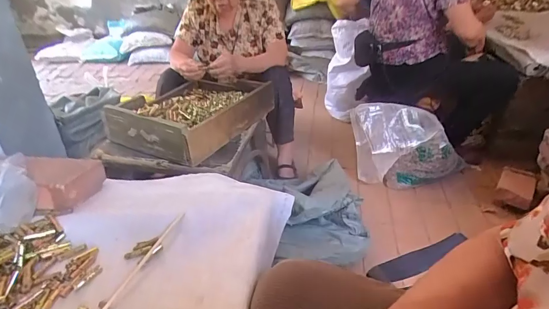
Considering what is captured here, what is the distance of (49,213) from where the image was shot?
55.2cm

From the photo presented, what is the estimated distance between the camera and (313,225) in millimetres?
1123

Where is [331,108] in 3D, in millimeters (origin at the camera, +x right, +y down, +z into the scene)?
(337, -271, 2037)

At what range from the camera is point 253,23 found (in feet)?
4.579

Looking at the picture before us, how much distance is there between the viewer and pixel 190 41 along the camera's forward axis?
4.732ft

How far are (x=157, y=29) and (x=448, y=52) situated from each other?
190.8 centimetres

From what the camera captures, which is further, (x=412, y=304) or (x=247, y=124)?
(x=247, y=124)

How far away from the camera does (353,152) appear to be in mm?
1885

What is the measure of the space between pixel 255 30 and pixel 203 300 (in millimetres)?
1208

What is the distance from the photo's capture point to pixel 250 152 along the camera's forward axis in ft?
4.148

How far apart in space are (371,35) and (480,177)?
31.47 inches

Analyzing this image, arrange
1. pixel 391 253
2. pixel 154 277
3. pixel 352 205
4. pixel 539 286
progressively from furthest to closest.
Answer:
1. pixel 391 253
2. pixel 352 205
3. pixel 154 277
4. pixel 539 286

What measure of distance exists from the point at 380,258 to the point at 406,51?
0.877 metres

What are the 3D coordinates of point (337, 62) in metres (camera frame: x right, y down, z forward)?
(0.380, -0.553, 2.083)

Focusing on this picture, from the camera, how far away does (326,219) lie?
3.807ft

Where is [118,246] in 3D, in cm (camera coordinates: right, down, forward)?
(-22.9, 13.5, 50.7)

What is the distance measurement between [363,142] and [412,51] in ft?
1.529

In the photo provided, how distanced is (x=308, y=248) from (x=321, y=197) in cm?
16.4

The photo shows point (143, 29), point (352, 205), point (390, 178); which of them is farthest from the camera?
point (143, 29)

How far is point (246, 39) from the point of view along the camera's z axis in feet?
4.460

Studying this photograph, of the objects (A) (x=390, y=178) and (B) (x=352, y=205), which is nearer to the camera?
(B) (x=352, y=205)

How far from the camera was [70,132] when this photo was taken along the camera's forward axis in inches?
50.13

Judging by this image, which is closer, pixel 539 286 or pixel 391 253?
pixel 539 286
